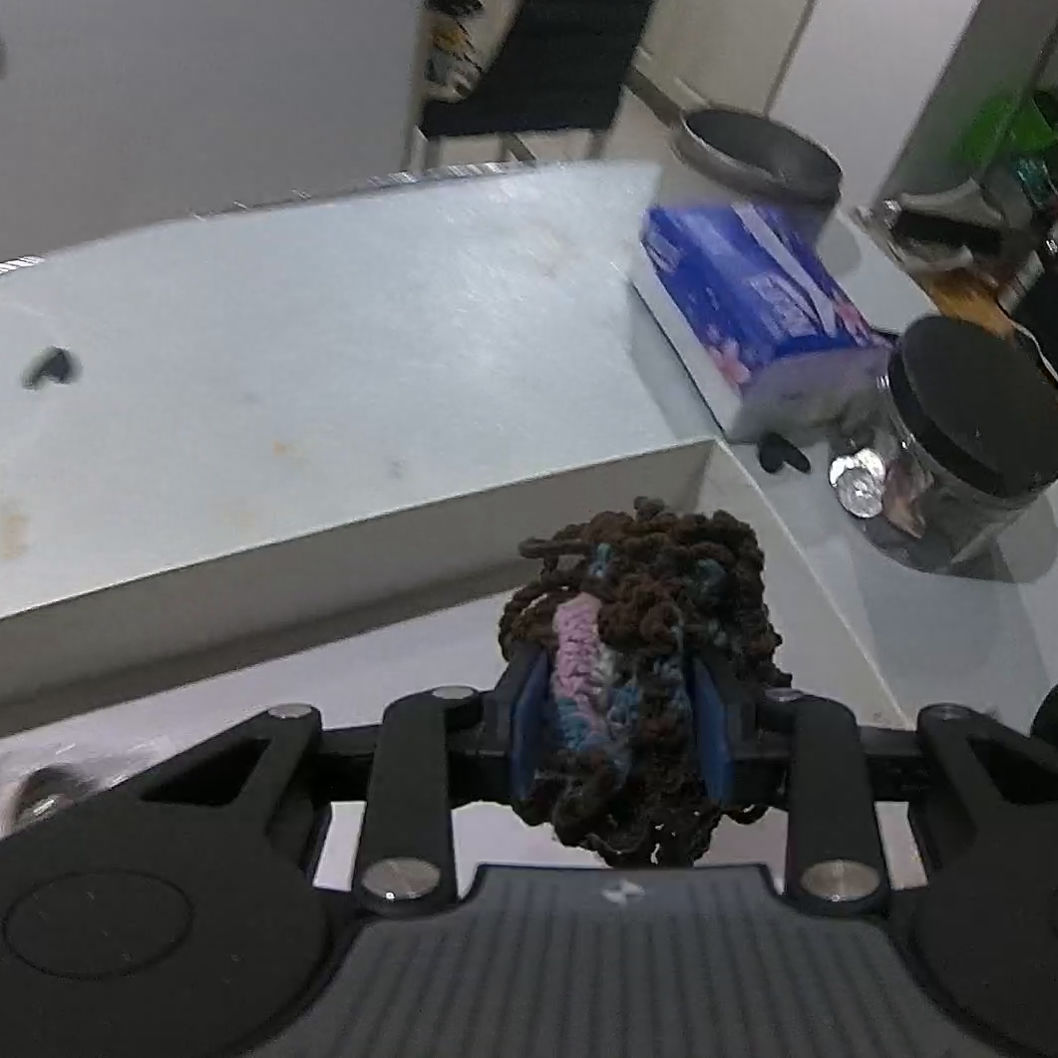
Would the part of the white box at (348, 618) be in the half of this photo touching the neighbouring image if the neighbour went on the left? yes
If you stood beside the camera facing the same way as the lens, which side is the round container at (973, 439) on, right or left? right
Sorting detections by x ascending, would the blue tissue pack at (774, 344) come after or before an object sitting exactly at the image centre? after
